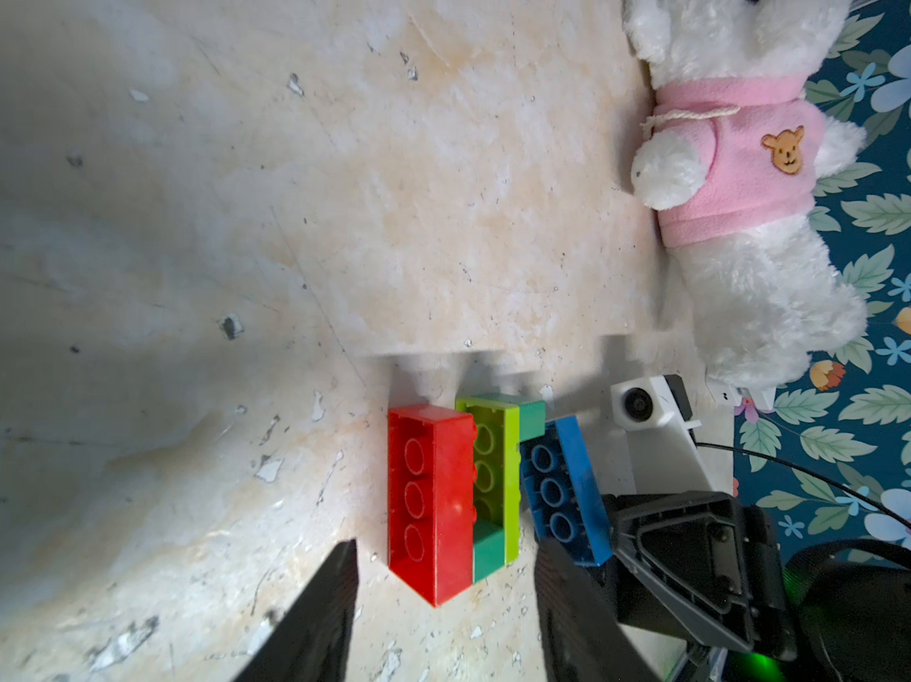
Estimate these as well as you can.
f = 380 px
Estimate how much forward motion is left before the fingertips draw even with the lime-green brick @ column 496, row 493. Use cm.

5.8 cm

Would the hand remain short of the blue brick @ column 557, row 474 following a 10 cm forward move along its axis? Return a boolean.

false

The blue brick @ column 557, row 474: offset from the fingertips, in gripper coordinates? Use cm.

5.3 cm to the right, 5.4 cm down, 8.1 cm forward

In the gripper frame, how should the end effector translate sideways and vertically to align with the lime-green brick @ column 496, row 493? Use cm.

1.9 cm to the right, 4.1 cm down

